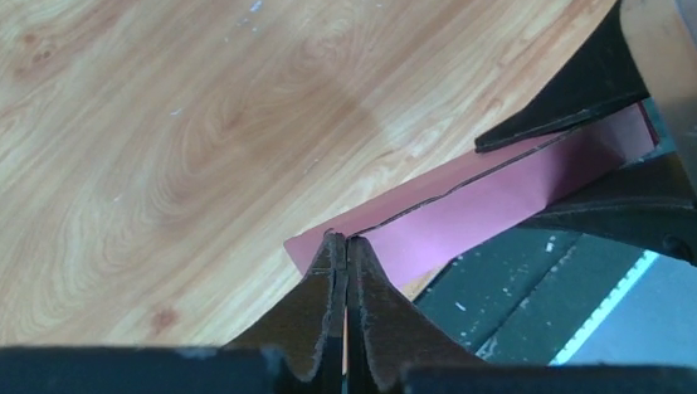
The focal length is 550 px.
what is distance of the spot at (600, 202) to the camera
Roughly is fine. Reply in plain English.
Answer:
In this image, the depth of the spot at (600, 202) is roughly 16 cm.
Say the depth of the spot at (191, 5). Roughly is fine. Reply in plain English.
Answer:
Measured from the camera, the spot at (191, 5) is 31 cm away.
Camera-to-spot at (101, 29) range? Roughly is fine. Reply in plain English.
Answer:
The spot at (101, 29) is at a depth of 30 cm.
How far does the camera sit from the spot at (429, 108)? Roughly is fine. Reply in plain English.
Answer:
Measured from the camera, the spot at (429, 108) is 36 cm away.
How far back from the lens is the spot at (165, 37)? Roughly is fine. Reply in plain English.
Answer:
The spot at (165, 37) appears at a camera distance of 31 cm.
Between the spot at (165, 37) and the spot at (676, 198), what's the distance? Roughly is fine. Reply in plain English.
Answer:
Measured in 3D, the distance from the spot at (165, 37) to the spot at (676, 198) is 28 cm.
